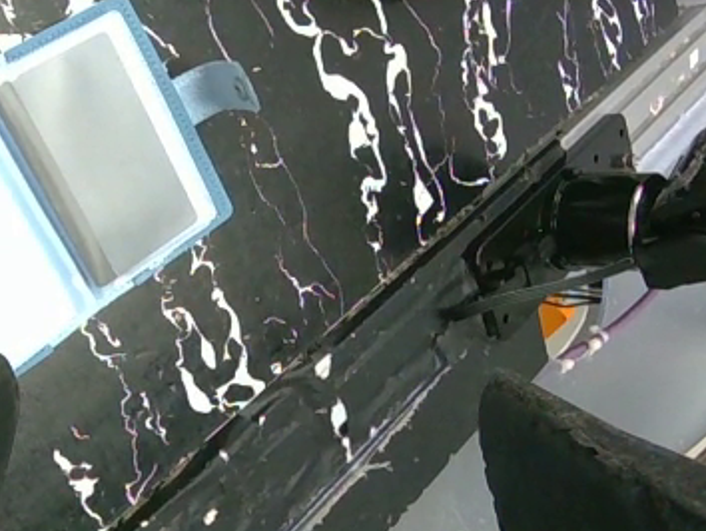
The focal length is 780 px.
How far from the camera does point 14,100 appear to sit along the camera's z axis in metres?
0.267

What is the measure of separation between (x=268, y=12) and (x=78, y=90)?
11.2 cm

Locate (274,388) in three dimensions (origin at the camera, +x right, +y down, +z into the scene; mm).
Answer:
(-39, 60, 381)

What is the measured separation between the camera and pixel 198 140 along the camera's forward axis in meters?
0.327

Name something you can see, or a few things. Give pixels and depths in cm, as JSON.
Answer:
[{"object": "metal rail", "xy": [671, 58], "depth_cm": 66.0}, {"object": "grey card", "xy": [98, 158], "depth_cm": 29.0}]

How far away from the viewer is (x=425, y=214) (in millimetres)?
453

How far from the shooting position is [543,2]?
0.522 m

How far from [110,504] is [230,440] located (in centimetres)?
6.7

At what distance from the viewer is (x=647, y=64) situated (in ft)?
2.075

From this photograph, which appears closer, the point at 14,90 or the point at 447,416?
the point at 14,90

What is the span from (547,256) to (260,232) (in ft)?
0.754

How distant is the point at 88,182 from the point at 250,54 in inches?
4.16

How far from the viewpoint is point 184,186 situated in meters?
0.318

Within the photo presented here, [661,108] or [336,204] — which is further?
[661,108]

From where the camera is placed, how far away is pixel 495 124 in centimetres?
49.4

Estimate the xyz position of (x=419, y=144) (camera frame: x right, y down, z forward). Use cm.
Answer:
(3.6, -6.7, 44.4)

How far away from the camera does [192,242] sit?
0.327m

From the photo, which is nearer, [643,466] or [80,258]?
[643,466]
